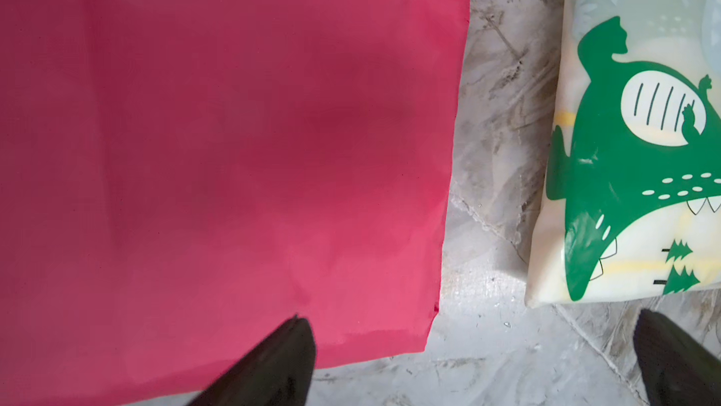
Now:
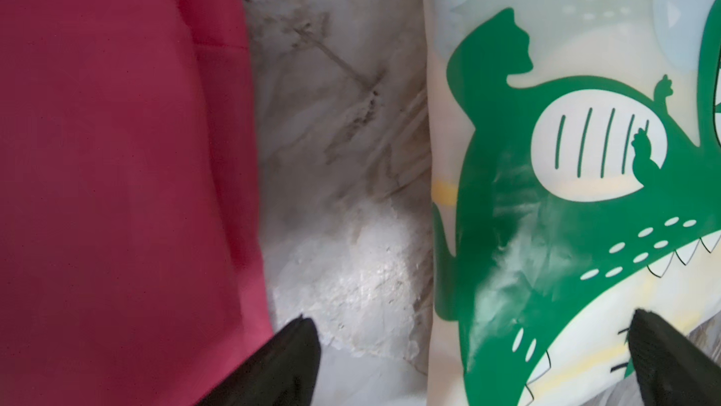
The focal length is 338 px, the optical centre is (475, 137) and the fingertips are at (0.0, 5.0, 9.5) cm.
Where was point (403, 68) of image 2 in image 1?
[537, 50]
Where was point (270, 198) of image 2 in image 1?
[458, 111]
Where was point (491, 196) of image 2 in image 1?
[595, 124]
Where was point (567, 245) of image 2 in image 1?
[635, 168]
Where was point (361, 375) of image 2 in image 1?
[486, 244]
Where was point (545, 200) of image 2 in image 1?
[626, 134]
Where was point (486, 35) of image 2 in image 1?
[603, 29]
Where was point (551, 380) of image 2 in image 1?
[615, 264]
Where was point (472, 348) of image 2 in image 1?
[570, 219]
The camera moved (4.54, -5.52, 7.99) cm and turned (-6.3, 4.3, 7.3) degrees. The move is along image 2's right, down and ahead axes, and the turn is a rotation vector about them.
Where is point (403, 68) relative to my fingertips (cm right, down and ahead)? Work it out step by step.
Match in image 1: (537, 50)
Lens distortion: small
With the camera's turn undone = (537, 50) rotated by (6.3, -4.3, -7.3) degrees = (499, 4)
Parallax in x = 499 - 403 = 96 px
Pixels from centre = 499 - 475 = 24 px
Depth = (focal length × move right - pixels from centre × move ahead) / parallax = (338 × 4.54 - 24 × 7.99) / 96 = (1534.52 - 191.76) / 96 = 1342.76 / 96 = 14.0 cm
Right of the camera ≈ -3.0 cm
Down from the camera ≈ -2.7 cm
From the fingertips = (right, down, depth) - fingertips = (-3.0, -2.7, 14.0) - (0.0, 5.0, 9.5) = (-3.0, -7.7, 4.5) cm
Between the fingers? no
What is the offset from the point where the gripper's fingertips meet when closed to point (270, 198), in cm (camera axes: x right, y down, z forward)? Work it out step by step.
Match in image 1: (458, 111)
Lens distortion: small
With the camera's turn undone = (458, 111) rotated by (6.3, -4.3, -7.3) degrees = (426, 77)
Parallax in x = 426 - 270 = 156 px
Pixels from centre = 426 - 475 = -49 px
Depth = (focal length × move right - pixels from centre × move ahead) / parallax = (338 × 4.54 - (-49) × 7.99) / 156 = (1534.52 - (-391.51)) / 156 = 1926.03 / 156 = 12.3 cm
Right of the camera = (x - centre x) × depth / focal length = (270 - 475) × 12.3 / 338 = -7.5 cm
Down from the camera = (y - centre y) × depth / focal length = (198 - 137) × 12.3 / 338 = 2.2 cm
From the fingertips = (right, down, depth) - fingertips = (-7.5, 2.2, 12.3) - (0.0, 5.0, 9.5) = (-7.5, -2.8, 2.8) cm
Between the fingers? no
